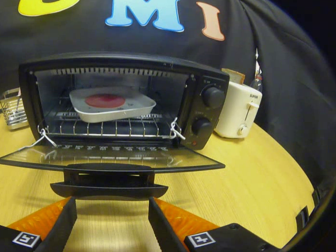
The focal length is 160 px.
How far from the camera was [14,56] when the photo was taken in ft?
1.13

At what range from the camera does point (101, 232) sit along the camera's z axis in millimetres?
132

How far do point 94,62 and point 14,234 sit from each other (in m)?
0.22

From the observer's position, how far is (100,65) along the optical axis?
0.18 meters

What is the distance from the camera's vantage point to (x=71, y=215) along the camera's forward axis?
9.7 centimetres

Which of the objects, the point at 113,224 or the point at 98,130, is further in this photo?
the point at 98,130

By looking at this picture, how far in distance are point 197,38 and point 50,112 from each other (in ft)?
2.51

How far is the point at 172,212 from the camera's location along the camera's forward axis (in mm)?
110

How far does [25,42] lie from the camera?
13.49 inches

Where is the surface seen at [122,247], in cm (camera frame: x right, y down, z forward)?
(-3.7, 15.6, 12.3)

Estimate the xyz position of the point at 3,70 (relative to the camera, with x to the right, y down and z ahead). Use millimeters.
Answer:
(-622, -304, 340)

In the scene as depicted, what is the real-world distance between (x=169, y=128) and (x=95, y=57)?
0.605 feet

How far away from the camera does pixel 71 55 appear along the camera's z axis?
0.542 feet

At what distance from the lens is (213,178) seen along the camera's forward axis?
27.0 cm

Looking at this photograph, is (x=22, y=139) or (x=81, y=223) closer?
(x=81, y=223)

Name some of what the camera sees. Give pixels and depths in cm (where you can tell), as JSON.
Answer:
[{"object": "white toaster", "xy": [238, 109], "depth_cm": 38.0}, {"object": "wire basket", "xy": [13, 107]}, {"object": "white tray", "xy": [112, 104]}, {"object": "door handle", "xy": [108, 189], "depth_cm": 11.9}]

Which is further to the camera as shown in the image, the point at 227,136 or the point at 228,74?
the point at 227,136

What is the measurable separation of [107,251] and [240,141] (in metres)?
0.43
